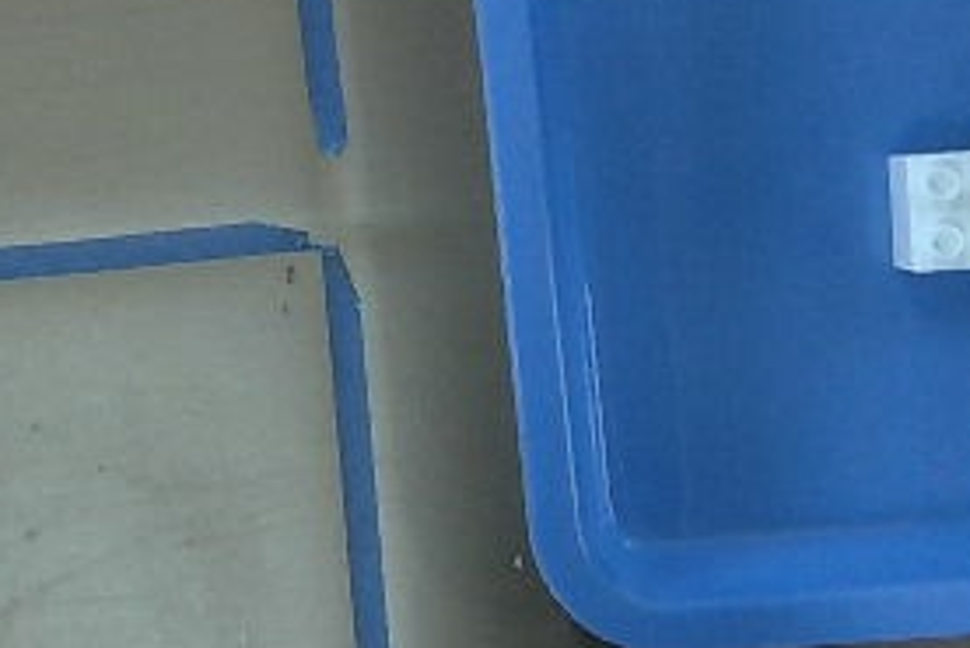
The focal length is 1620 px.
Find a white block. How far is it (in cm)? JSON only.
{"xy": [957, 201], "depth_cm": 43.8}
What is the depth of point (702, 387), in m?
0.465
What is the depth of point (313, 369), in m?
0.479
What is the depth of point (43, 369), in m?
0.488
